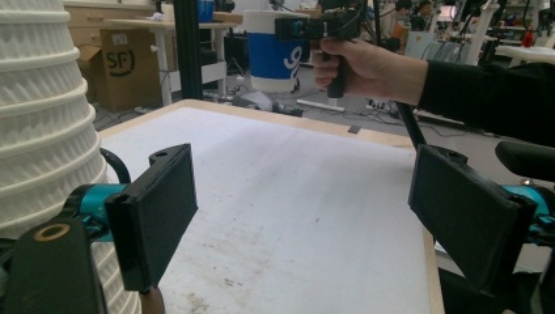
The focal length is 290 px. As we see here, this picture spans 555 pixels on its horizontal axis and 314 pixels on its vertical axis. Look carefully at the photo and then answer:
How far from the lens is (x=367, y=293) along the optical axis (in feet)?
0.794

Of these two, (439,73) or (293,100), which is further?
(293,100)

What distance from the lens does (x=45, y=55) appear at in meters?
0.107

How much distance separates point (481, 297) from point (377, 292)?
0.210 metres

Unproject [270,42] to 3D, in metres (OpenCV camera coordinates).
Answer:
(-0.009, -0.133, 0.329)

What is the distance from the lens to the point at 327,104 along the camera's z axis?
9.727 ft

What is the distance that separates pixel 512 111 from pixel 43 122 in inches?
18.03

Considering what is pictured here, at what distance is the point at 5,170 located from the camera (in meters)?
0.103

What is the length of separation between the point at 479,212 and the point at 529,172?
0.391 meters

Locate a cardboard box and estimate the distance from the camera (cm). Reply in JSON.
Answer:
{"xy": [123, 72], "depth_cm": 240.8}

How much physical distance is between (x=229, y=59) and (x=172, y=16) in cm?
198.3

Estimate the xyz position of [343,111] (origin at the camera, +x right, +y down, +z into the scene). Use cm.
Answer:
(64.5, -44.2, 279.2)

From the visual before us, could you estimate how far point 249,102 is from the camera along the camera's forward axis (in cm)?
210.7

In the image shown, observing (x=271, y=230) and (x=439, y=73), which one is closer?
(x=271, y=230)

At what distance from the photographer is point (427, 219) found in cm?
9.4

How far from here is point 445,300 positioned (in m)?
0.360

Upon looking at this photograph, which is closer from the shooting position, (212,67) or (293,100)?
(212,67)

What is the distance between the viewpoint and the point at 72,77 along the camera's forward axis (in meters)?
0.122
